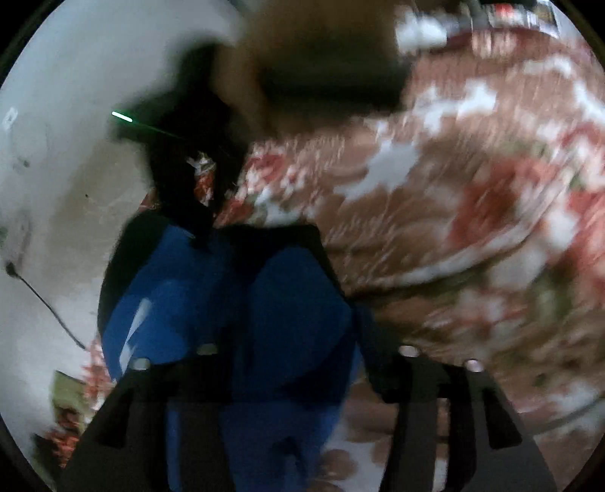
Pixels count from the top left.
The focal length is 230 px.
Ranking point x=411, y=210 and point x=419, y=142 by depth, the farther comes out as point x=419, y=142.
Seen from the camera, point x=480, y=168 lies at a depth of 20.8 cm.
A straight line from point x=411, y=210 to point x=480, y=168 would be 11.0 cm long.
Weighing point x=460, y=102 against point x=447, y=192 for camera distance, the nearer is point x=447, y=192.
The z-distance from the camera to point x=429, y=254 is 19.8 cm.
The depth at point x=120, y=206 is 52.7 cm.
Between point x=447, y=192 and point x=419, y=142, the distance is 11.3 cm.
